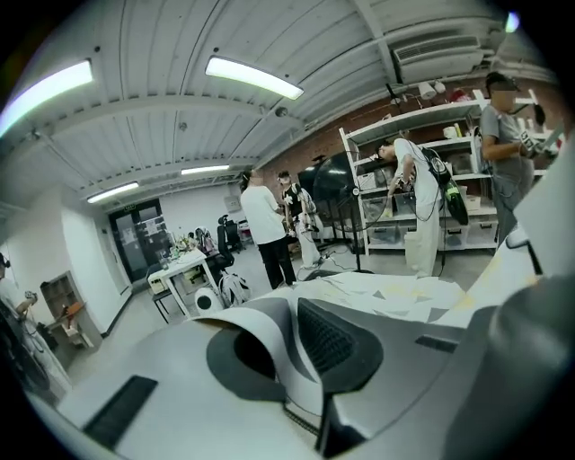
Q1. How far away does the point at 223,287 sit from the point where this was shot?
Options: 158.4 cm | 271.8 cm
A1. 158.4 cm

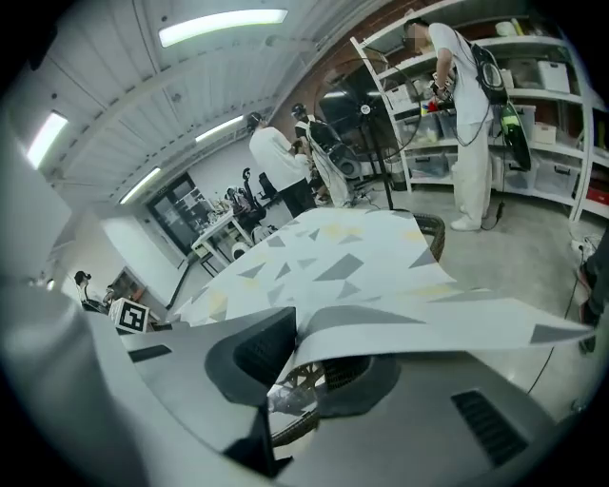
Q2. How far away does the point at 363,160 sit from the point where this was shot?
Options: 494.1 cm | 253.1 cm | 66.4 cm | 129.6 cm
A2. 253.1 cm

